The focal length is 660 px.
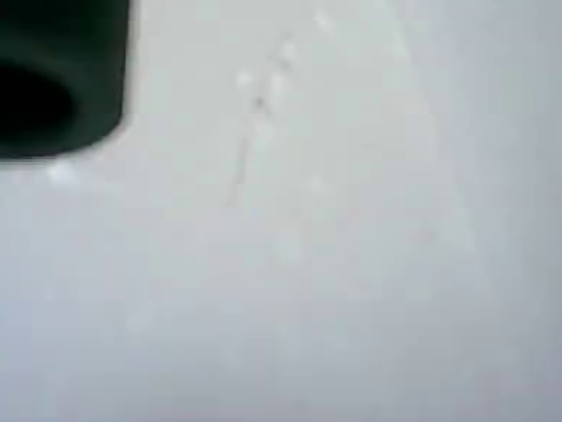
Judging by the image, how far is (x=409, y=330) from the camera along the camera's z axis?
24.2 centimetres

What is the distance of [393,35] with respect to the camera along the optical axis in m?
0.195

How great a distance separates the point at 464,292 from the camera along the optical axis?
0.768 feet

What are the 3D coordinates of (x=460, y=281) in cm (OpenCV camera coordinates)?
(6.1, 2.4, 23.2)

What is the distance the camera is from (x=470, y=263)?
0.753 ft

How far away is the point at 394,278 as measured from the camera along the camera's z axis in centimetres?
23.2

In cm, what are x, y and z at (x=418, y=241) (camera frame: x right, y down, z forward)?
(4.6, 1.0, 22.6)

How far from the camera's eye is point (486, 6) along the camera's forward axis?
0.191 m

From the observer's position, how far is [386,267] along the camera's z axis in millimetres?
230

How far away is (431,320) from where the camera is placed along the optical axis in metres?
0.239

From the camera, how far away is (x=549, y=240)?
225 mm
